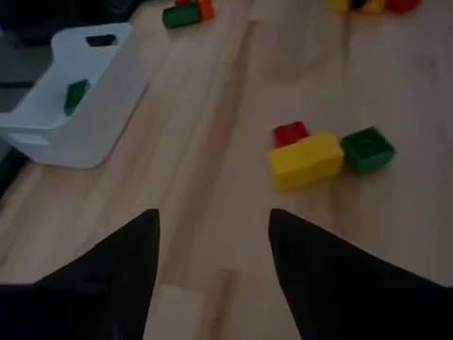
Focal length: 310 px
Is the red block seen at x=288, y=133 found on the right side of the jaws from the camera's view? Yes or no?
yes
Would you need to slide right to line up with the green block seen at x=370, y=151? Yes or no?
yes
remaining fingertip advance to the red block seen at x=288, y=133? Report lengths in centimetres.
approx. 20.4 centimetres
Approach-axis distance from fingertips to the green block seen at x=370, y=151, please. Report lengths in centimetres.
approx. 16.4 centimetres
